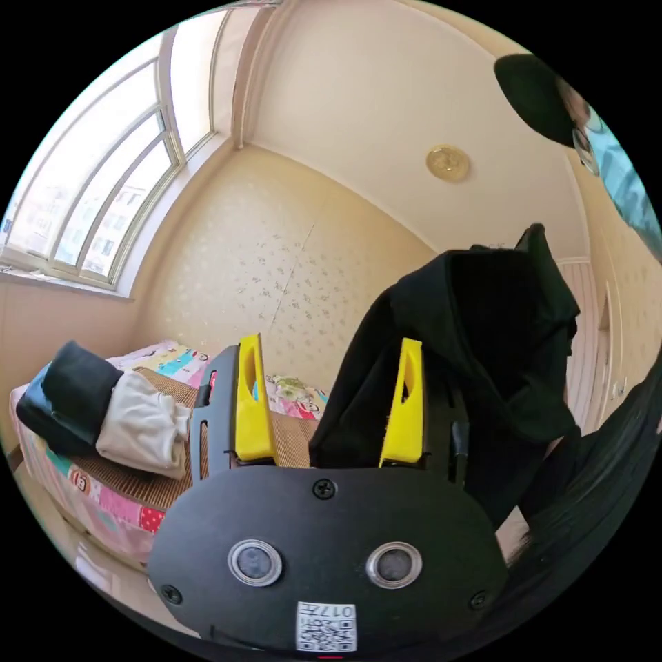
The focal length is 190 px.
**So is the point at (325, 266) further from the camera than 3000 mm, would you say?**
nope

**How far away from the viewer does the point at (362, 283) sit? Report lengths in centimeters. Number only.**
240.0

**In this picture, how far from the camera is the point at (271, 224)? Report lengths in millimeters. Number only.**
1871

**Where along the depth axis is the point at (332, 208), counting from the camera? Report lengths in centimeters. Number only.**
211.4

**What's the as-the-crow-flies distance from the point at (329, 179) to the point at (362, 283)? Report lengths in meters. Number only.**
1.484

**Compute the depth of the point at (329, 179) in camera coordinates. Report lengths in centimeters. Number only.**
204.3

